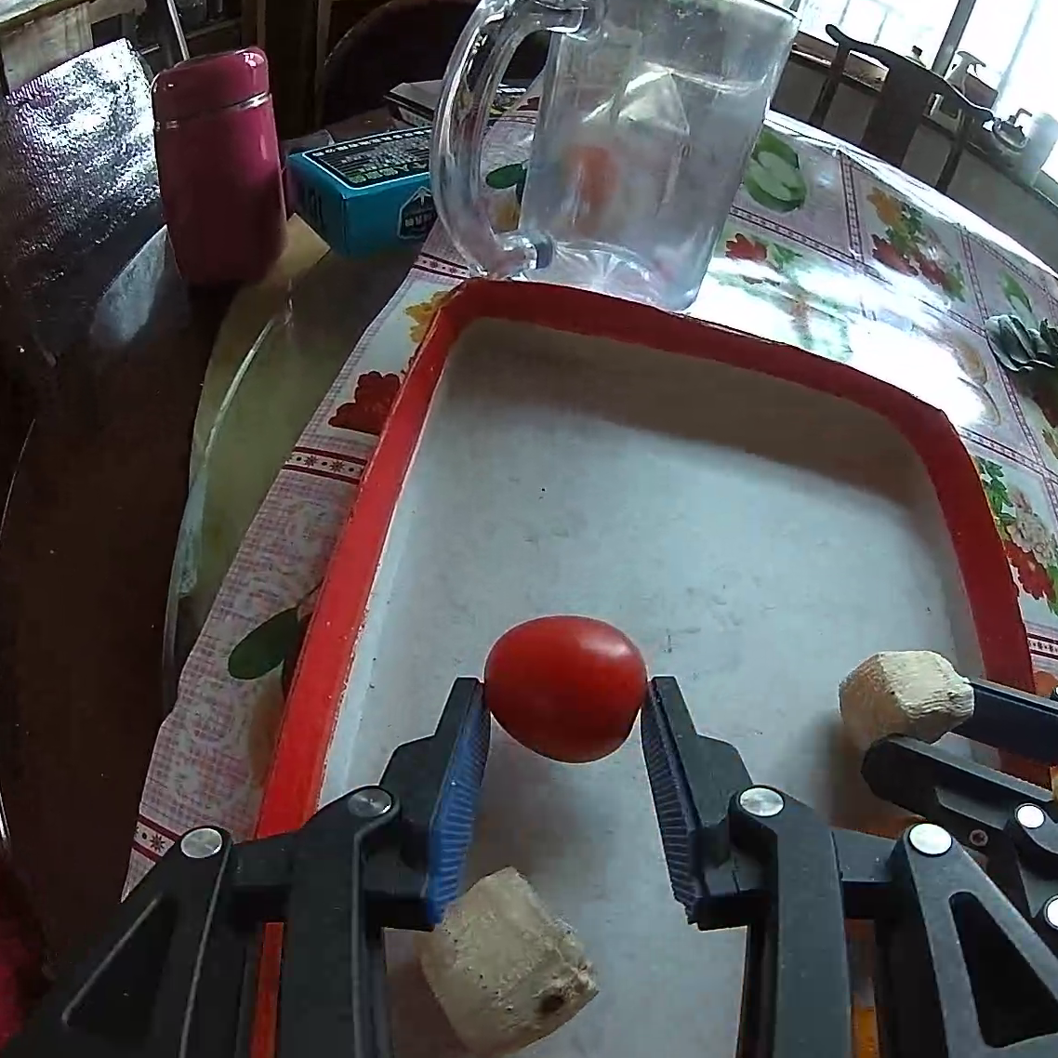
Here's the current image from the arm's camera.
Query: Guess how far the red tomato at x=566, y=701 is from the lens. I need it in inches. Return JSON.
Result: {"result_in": 4.2}
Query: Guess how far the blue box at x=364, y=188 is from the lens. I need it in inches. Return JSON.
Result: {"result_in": 8.2}
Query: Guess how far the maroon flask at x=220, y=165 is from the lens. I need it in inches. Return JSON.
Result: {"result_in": 7.9}
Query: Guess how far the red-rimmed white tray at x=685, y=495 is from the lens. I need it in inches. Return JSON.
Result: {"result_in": 7.2}
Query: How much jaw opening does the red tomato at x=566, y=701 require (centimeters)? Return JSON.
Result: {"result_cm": 3.3}
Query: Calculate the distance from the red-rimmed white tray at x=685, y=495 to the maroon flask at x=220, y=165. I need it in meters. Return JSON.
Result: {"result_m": 0.274}
